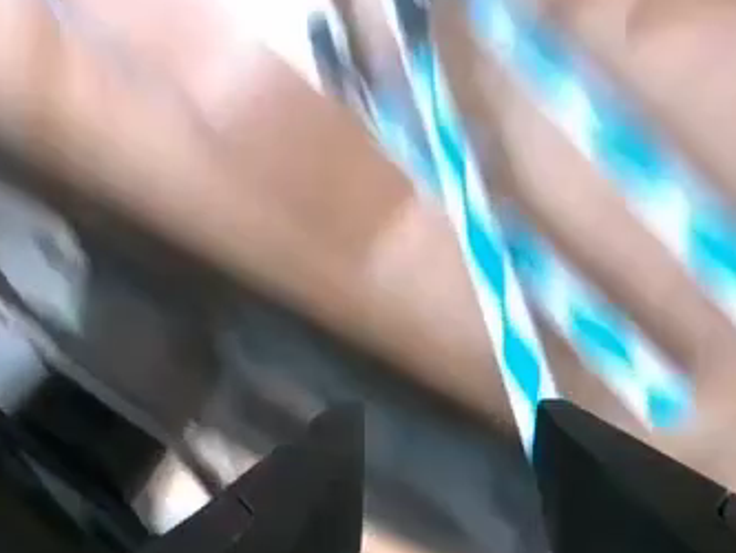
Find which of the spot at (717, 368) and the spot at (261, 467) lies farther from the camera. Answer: The spot at (717, 368) is farther.
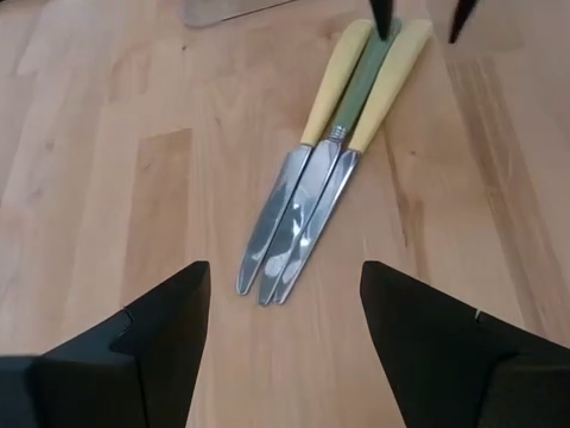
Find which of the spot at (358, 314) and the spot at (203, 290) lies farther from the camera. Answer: The spot at (358, 314) is farther.
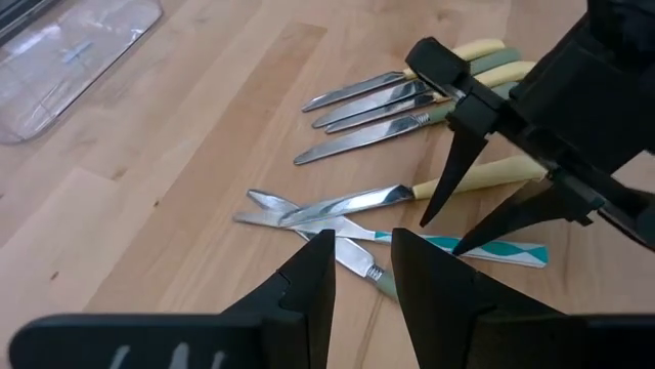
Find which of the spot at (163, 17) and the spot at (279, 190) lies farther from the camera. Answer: The spot at (163, 17) is farther.
